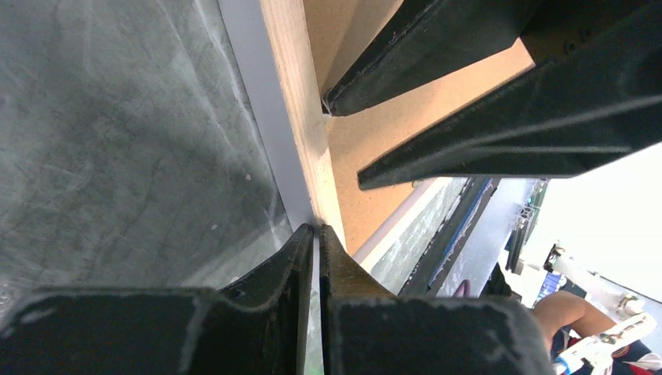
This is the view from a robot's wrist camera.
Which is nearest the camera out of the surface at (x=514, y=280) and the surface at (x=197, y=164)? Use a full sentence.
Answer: The nearer to the camera, of the surface at (x=514, y=280) and the surface at (x=197, y=164), is the surface at (x=197, y=164).
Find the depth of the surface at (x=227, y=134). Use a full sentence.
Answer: The surface at (x=227, y=134) lies at roughly 12 centimeters from the camera.
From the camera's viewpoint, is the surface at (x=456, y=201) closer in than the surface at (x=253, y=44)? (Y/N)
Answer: N
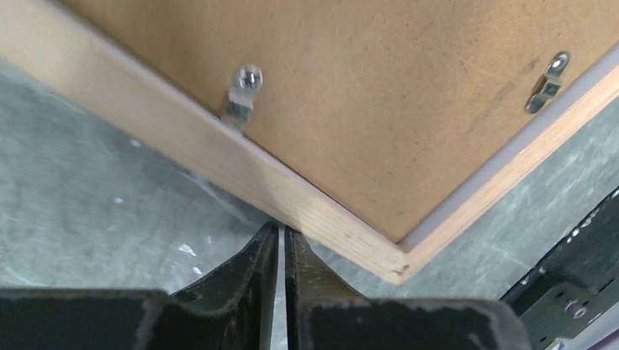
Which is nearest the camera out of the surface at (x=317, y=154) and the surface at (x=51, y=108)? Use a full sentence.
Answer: The nearer to the camera, of the surface at (x=317, y=154) and the surface at (x=51, y=108), is the surface at (x=51, y=108).
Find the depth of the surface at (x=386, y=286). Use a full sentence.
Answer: The surface at (x=386, y=286) lies at roughly 20 centimeters from the camera.
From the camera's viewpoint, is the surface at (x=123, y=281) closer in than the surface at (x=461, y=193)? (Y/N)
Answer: Y
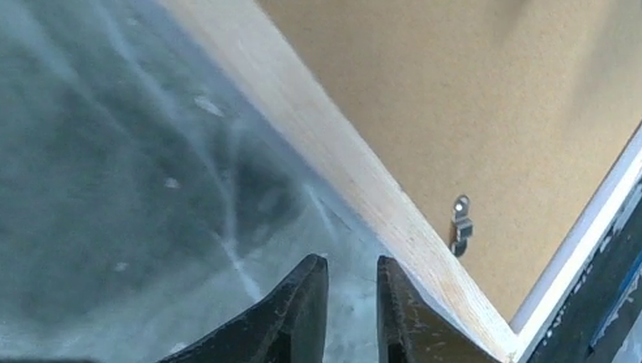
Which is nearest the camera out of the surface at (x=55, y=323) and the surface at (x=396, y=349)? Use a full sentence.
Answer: The nearer to the camera, of the surface at (x=55, y=323) and the surface at (x=396, y=349), is the surface at (x=396, y=349).
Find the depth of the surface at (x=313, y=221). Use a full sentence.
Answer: The surface at (x=313, y=221) lies at roughly 17 centimeters from the camera.
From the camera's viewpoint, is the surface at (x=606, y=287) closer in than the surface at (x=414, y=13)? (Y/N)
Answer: N
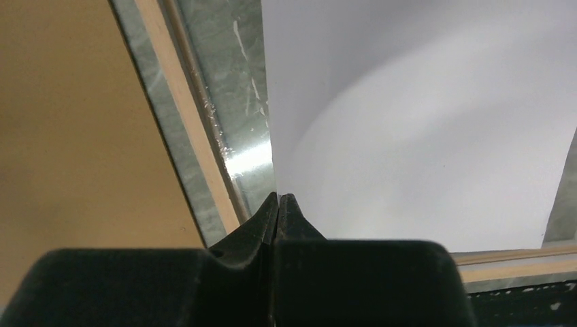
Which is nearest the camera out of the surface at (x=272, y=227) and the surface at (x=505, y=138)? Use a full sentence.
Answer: The nearer to the camera, of the surface at (x=272, y=227) and the surface at (x=505, y=138), is the surface at (x=272, y=227).
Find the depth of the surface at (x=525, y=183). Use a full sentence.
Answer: The surface at (x=525, y=183) lies at roughly 25 centimeters from the camera.
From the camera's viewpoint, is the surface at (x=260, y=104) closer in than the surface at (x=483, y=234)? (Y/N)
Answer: Y
